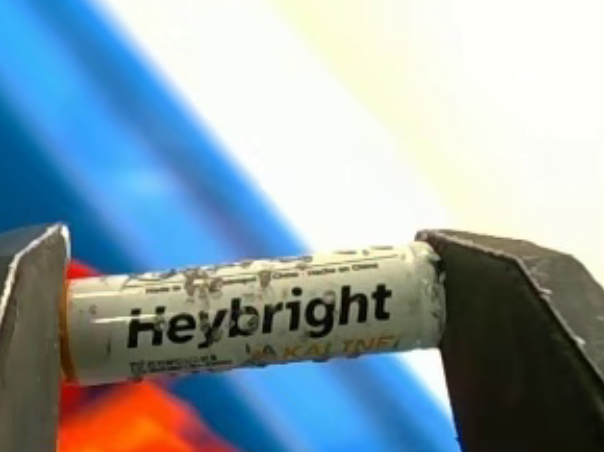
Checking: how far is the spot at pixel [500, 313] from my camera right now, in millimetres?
88 mm
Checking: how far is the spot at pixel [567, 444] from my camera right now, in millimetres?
74 mm
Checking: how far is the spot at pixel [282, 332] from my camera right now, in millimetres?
101 mm
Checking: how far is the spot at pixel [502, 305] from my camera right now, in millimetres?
87 mm
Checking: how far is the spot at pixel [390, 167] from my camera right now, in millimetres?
260 mm
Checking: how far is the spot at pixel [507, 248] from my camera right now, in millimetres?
90 mm
